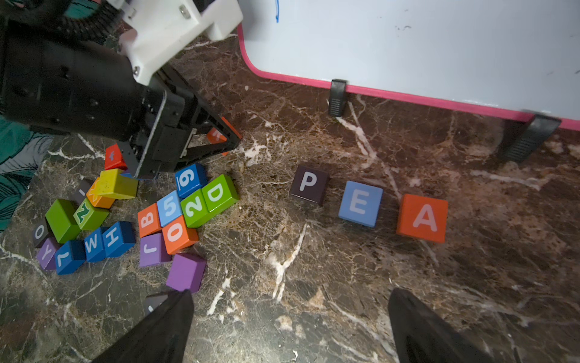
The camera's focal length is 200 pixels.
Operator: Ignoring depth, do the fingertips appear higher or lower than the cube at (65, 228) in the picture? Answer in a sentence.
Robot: In the picture, the fingertips appear lower than the cube at (65, 228).
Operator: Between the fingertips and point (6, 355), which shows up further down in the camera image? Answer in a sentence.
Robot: Point (6, 355) is further down in the camera image.
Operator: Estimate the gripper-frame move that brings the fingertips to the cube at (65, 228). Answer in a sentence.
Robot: The fingertips will meet the cube at (65, 228) after a gripper-frame move of 30.1 cm to the left, 8.2 cm down and 15.6 cm forward.
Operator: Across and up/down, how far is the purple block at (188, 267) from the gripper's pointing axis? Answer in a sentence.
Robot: It's 10.0 cm to the left and 7.2 cm down in the gripper's frame.
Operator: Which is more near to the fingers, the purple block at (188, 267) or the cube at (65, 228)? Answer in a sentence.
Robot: I'd say the purple block.
